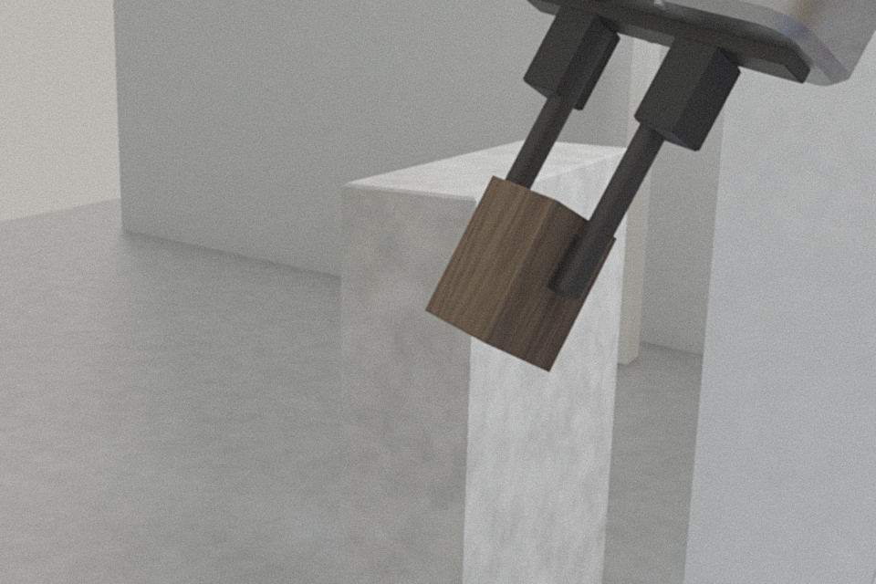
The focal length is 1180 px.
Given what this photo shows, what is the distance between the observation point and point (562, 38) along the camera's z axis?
0.458 metres

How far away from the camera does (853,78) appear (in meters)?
1.816

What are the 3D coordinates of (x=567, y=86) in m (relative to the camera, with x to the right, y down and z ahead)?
(0.050, -0.080, 0.455)

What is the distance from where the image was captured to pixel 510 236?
42.7 cm

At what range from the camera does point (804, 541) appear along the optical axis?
200.4 cm

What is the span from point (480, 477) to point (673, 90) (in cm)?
115.5

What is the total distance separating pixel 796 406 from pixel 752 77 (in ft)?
1.802

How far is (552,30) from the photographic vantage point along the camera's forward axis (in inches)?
18.21

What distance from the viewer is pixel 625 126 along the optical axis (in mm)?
3835

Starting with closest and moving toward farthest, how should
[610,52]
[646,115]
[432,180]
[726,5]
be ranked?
[726,5], [646,115], [610,52], [432,180]

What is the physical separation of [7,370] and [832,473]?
7.993ft

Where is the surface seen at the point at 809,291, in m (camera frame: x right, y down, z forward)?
(0.605, -0.001, 1.914)

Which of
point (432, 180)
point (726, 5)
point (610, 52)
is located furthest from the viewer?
point (432, 180)

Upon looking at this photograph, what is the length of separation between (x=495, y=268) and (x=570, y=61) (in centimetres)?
8.9

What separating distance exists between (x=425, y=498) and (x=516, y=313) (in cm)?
112.5

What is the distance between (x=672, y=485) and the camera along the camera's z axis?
2.769m

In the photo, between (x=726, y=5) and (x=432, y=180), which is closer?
(x=726, y=5)

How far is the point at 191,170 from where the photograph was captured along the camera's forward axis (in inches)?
202.88

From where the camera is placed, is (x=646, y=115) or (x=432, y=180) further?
(x=432, y=180)

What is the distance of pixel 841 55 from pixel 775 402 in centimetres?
166.4

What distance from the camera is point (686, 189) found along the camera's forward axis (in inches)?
147.39

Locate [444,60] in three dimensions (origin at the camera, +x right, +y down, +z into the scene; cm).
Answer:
(2.5, -83.1, 422.4)
